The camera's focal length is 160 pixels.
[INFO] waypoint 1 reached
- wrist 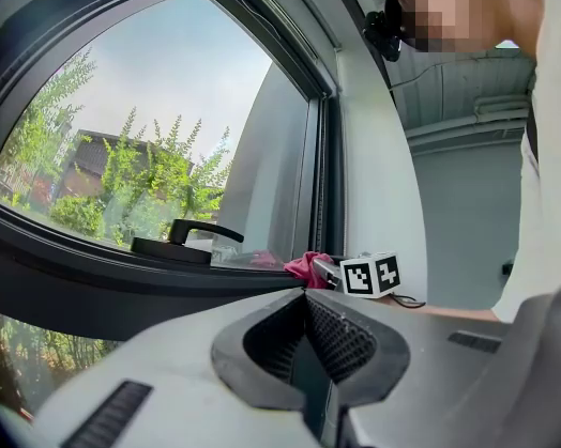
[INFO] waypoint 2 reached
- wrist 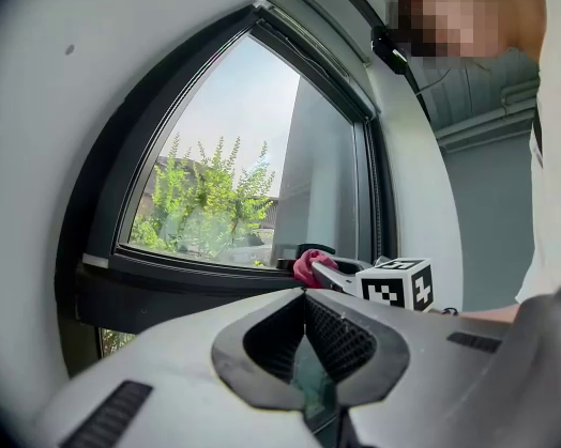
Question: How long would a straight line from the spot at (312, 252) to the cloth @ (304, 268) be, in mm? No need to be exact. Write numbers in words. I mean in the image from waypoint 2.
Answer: Forty millimetres

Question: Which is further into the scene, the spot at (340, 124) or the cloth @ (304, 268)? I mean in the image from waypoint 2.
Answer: The spot at (340, 124)

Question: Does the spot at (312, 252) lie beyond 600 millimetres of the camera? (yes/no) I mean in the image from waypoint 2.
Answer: No

